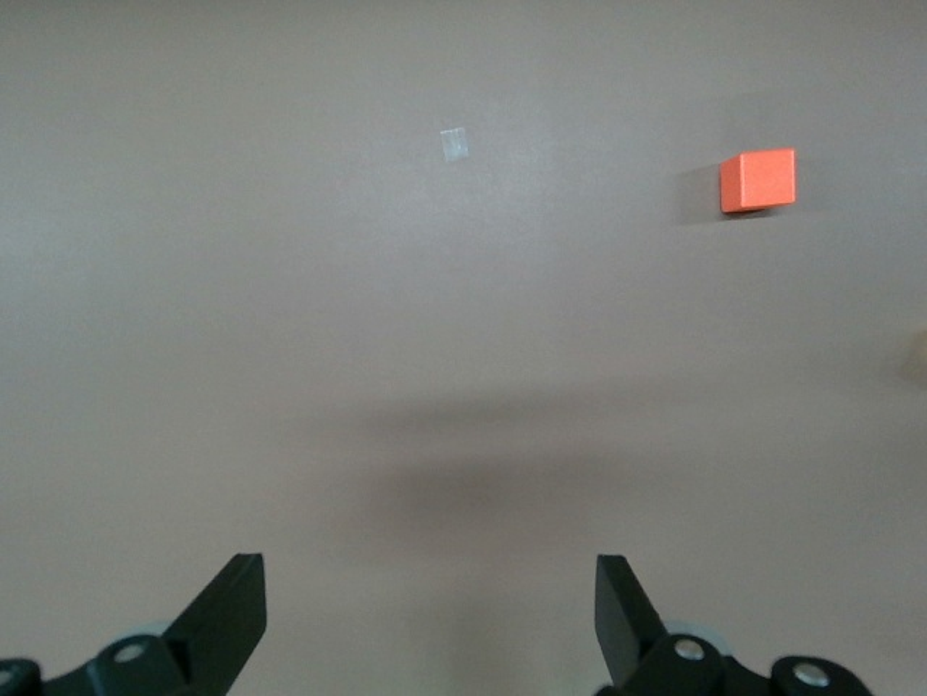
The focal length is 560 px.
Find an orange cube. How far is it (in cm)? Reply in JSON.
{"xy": [758, 180], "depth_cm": 51.6}
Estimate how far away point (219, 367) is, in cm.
60.8
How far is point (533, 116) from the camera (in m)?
0.557
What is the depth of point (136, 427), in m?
0.622
